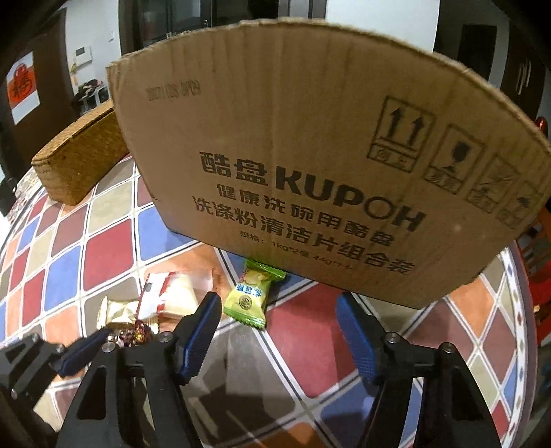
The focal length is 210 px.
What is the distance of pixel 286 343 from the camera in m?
0.125

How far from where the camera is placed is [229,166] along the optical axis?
0.283 feet

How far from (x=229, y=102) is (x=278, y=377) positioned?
0.143 metres

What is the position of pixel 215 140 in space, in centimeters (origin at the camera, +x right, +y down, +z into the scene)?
(-2.6, -3.9, 7.7)

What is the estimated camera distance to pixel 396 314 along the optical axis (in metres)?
0.136

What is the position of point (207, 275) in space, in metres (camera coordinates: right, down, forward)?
(-0.052, 0.028, 0.148)

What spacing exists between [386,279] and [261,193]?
0.087m

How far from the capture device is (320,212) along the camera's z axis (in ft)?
0.297

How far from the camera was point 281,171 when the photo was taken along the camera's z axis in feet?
0.261

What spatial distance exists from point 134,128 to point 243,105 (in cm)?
6.9

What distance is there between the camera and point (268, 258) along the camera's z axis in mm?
142

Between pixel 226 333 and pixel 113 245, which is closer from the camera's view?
pixel 226 333

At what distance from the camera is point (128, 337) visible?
0.103 metres

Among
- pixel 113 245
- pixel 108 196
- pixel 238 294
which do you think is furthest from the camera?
pixel 108 196

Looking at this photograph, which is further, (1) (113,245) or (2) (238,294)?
(1) (113,245)

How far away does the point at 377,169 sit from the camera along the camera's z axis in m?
0.063

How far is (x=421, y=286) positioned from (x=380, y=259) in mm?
40
